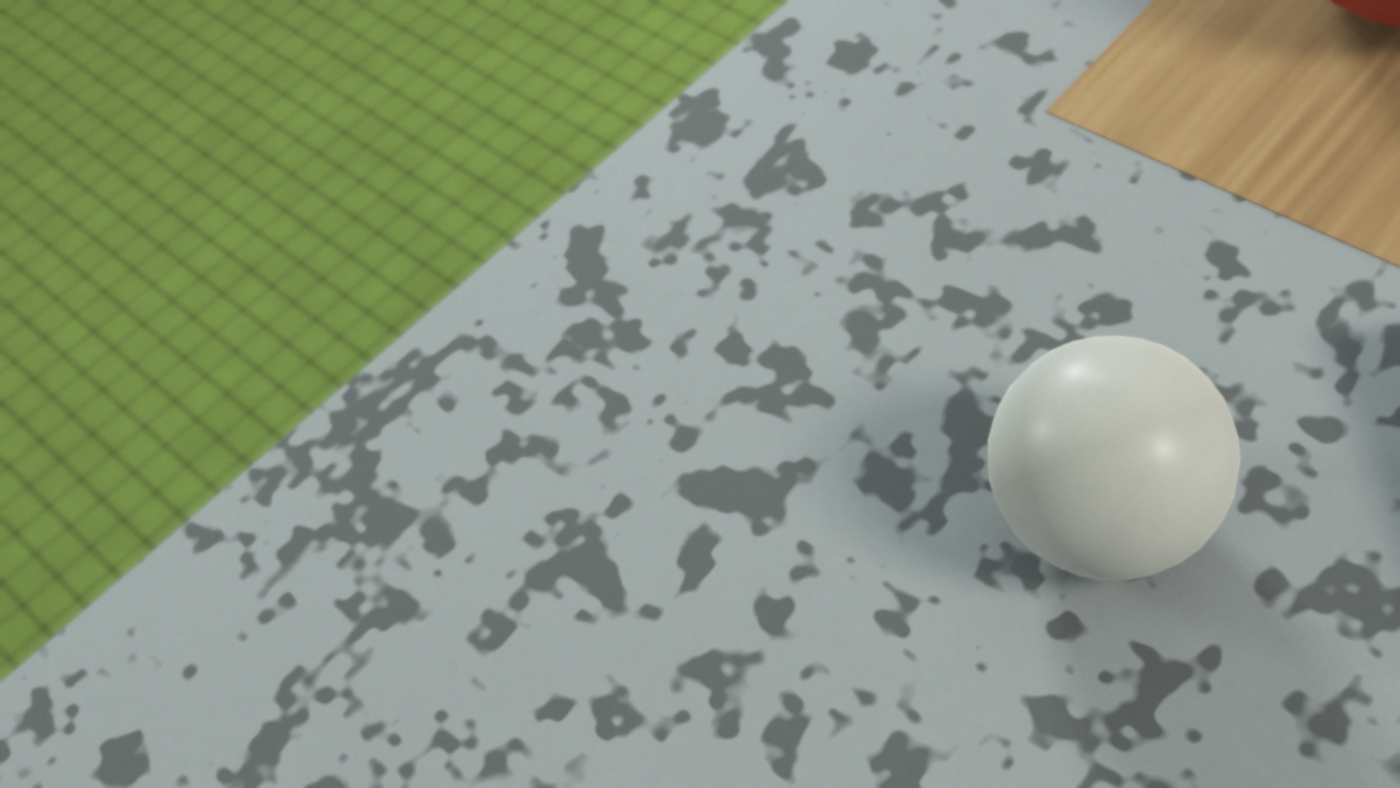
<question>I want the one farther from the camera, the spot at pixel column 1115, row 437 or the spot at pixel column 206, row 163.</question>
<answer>spot at pixel column 206, row 163</answer>
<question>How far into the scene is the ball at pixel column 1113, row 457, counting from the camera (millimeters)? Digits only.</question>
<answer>244</answer>
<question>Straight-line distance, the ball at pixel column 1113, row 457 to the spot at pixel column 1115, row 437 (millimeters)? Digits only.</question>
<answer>3</answer>
